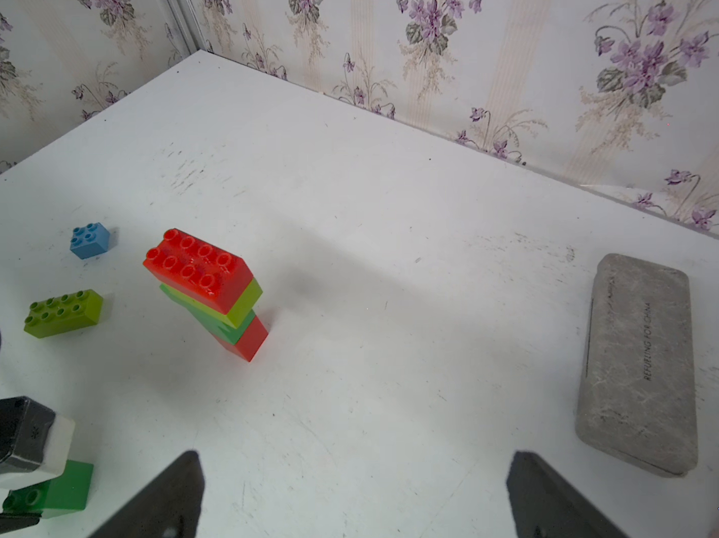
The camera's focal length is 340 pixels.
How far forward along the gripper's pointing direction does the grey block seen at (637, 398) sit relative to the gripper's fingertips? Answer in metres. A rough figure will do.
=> The grey block seen at (637, 398): 0.13 metres.
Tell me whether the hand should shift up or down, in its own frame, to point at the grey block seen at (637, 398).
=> Shift down.
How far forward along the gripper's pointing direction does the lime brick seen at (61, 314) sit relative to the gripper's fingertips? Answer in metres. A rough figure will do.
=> The lime brick seen at (61, 314): 0.24 metres.
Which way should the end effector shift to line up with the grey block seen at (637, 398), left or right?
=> Pretty sure it's right.
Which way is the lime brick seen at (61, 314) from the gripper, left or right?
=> Left.
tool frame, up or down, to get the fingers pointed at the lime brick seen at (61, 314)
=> Move the gripper down.
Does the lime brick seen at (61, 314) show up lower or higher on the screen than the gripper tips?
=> The lime brick seen at (61, 314) is higher in the photo.
